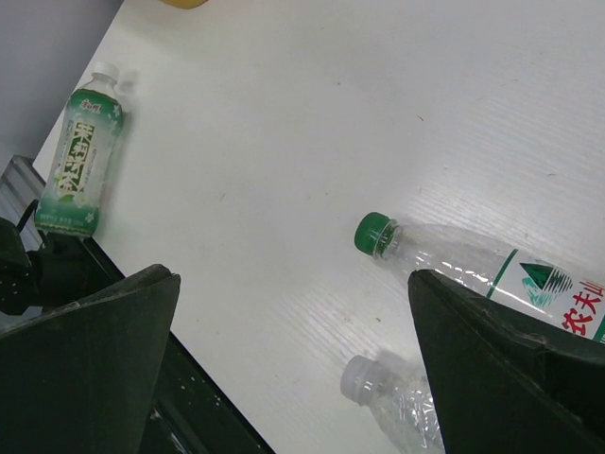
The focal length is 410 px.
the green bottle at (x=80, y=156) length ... 0.21 meters
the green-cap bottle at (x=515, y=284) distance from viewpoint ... 0.23 meters
